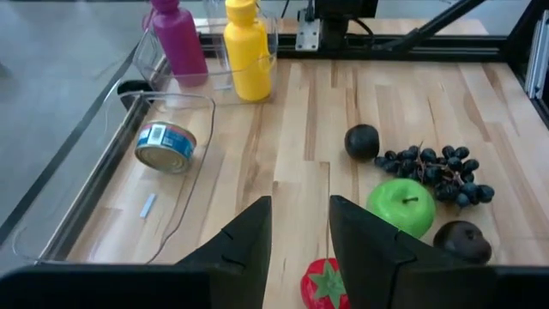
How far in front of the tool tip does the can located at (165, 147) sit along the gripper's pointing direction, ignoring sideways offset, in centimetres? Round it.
Roughly 28 cm.

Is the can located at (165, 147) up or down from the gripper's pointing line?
Down.

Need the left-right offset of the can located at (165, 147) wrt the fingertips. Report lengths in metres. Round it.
Left 0.17 m.

